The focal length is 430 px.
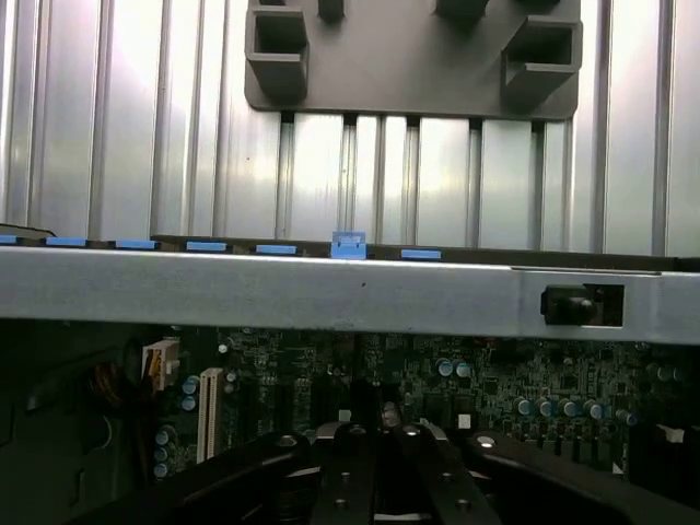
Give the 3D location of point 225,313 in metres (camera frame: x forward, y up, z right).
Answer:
(0.101, -0.011, -0.029)

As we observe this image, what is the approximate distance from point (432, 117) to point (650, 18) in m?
0.16

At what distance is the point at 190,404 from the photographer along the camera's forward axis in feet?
0.80

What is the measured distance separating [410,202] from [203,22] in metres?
0.18

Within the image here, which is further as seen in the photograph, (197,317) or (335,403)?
(335,403)

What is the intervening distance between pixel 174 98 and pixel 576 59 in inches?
9.49

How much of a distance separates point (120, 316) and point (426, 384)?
0.613 feet

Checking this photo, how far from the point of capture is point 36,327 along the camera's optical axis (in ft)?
0.53

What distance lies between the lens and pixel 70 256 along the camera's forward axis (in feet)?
0.33

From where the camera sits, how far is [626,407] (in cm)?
24.8

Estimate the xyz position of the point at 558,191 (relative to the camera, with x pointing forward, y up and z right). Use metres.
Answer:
(0.274, 0.049, 0.134)

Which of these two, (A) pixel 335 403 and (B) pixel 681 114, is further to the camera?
(B) pixel 681 114

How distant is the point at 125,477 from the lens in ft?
0.76

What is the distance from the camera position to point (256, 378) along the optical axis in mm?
251

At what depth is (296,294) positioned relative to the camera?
0.10m

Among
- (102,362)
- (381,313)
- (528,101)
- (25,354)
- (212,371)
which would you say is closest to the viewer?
(381,313)

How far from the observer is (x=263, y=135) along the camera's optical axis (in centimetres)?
27.6

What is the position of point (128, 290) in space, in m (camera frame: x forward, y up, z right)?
(0.101, -0.005, -0.052)

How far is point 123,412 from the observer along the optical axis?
0.621ft

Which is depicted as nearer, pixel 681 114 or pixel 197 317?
pixel 197 317

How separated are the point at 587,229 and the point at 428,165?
110mm

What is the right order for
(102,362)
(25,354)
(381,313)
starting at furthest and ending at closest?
1. (102,362)
2. (25,354)
3. (381,313)

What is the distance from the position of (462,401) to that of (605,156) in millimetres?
181
